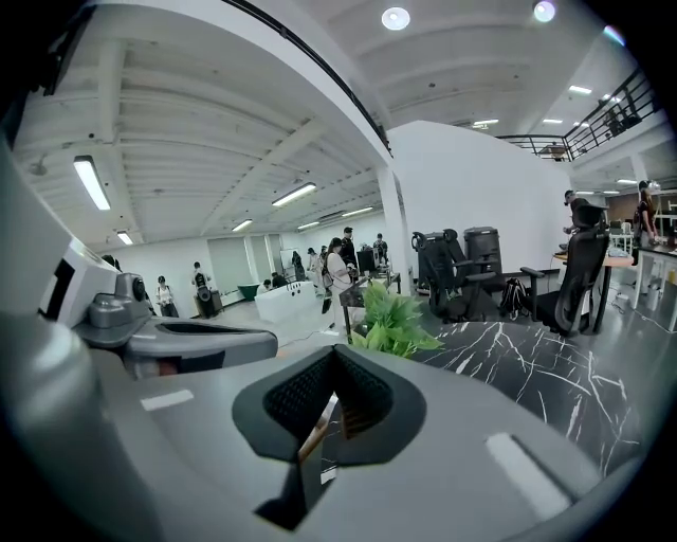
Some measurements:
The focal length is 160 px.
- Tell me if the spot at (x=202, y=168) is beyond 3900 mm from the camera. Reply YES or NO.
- NO
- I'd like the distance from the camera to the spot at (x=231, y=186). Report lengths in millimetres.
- Roughly 2425 mm.
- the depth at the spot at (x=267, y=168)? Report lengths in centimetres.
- Close to 201.7 cm.
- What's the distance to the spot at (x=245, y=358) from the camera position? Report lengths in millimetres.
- About 93 mm from the camera.
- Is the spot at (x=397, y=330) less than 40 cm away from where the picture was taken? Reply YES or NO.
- YES
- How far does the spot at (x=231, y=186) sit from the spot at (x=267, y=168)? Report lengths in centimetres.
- Straight line: 99.9 cm.
